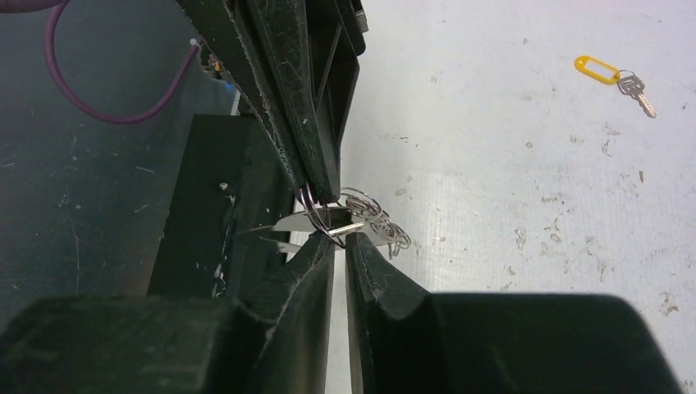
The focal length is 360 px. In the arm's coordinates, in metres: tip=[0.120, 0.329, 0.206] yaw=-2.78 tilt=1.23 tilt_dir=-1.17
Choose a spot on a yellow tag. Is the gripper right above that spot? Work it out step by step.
Yellow tag: pixel (592, 67)
Where the gripper would land: (338, 239)
Offset right in the image ≈ 0.264 m
Offset up in the image ≈ 0.241 m
Image right, in the arm's axes = (cos(yaw), sin(yaw)) = (cos(-2.78), sin(-2.78)) = (-0.935, -0.354)
Image up, in the arm's axes = (-sin(yaw), cos(yaw)) = (0.354, -0.935)
Move = offset right * image right + offset up * image up = 0.264 * (-0.935, -0.354) + 0.241 * (0.354, -0.935) = (-0.162, -0.319) m
Goal = tip + move = (0.120, 0.329) + (-0.162, -0.319) = (-0.042, 0.010) m
Distance to move = sqrt((-0.162)^2 + (-0.319)^2) = 0.358 m
Lined up (within 0.02 m)? 0.358 >= 0.02, so no
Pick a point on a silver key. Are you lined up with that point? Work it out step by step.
Silver key: pixel (631, 86)
Where the gripper would land: (338, 239)
Offset right in the image ≈ 0.299 m
Offset up in the image ≈ 0.213 m
Image right, in the arm's axes = (cos(yaw), sin(yaw)) = (cos(-2.78), sin(-2.78)) = (-0.935, -0.354)
Image up, in the arm's axes = (-sin(yaw), cos(yaw)) = (0.354, -0.935)
Move = offset right * image right + offset up * image up = 0.299 * (-0.935, -0.354) + 0.213 * (0.354, -0.935) = (-0.204, -0.305) m
Goal = tip + move = (0.120, 0.329) + (-0.204, -0.305) = (-0.084, 0.024) m
Distance to move = sqrt((-0.204)^2 + (-0.305)^2) = 0.367 m
Lined up (within 0.02 m)? 0.367 >= 0.02, so no
